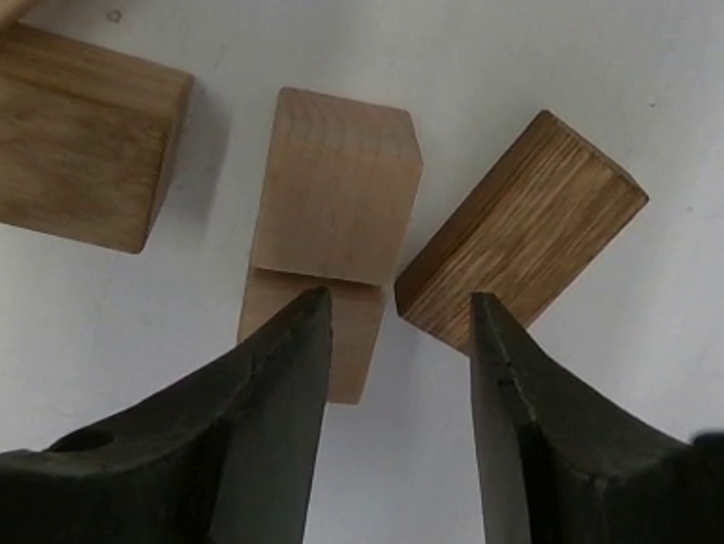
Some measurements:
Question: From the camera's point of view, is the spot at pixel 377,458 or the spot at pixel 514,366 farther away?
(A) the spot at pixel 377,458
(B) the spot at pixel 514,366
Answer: (A) the spot at pixel 377,458

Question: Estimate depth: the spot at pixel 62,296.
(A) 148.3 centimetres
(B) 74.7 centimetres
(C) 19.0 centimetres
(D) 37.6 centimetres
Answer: (C) 19.0 centimetres

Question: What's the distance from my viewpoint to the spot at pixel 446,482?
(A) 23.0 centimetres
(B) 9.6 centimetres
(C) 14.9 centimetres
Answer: (A) 23.0 centimetres

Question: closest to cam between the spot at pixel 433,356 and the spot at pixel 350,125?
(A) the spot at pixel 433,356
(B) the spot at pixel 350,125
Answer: (B) the spot at pixel 350,125

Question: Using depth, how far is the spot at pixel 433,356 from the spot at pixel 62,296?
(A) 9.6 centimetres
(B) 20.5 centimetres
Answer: (A) 9.6 centimetres

